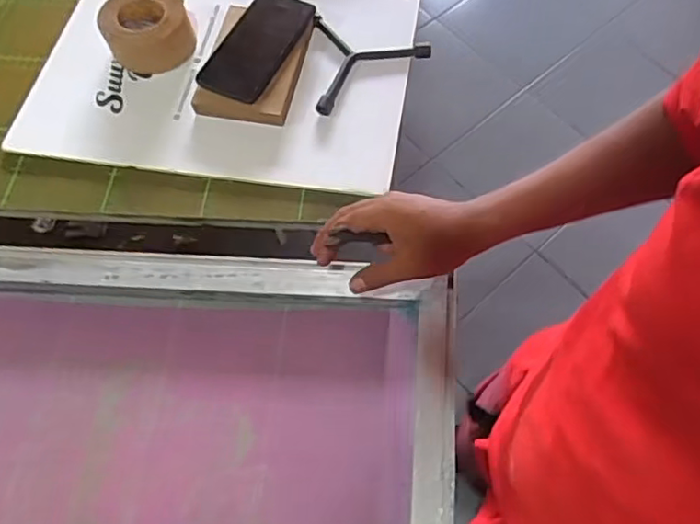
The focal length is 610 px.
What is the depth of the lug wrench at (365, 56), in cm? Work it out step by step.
Edge pixels: (317, 113), (431, 45)
Real size parallel to the image plane ≈ 16.0 cm
Size in pixels = √((431 − 317)² + (113 − 45)²) = 133 px
Distance from the camera = focal length × real size / size in pixels = 610 × 16.0 / 133 = 73.4 cm
